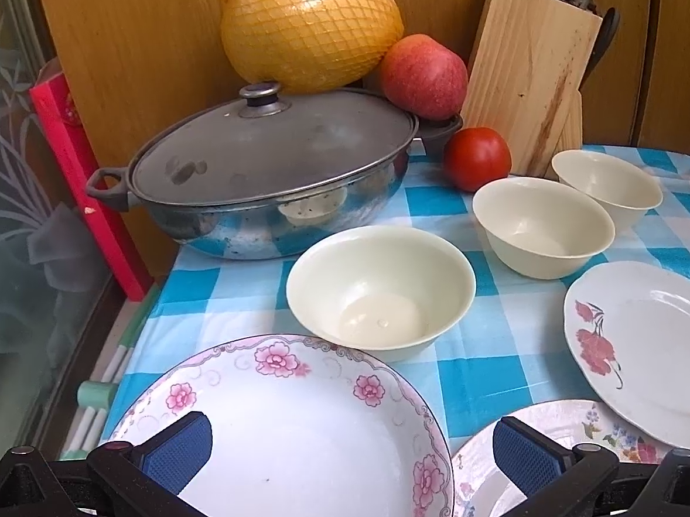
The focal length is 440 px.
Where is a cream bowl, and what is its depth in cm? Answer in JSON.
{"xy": [381, 289], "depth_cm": 31.4}
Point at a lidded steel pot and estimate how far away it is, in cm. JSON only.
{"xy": [263, 181], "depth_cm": 28.8}
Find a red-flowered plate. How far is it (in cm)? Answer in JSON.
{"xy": [668, 353], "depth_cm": 25.1}
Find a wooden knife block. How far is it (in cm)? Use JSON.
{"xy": [530, 75], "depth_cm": 36.0}
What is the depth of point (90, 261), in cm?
72.4
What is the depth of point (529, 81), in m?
0.365
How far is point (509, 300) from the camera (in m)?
0.310
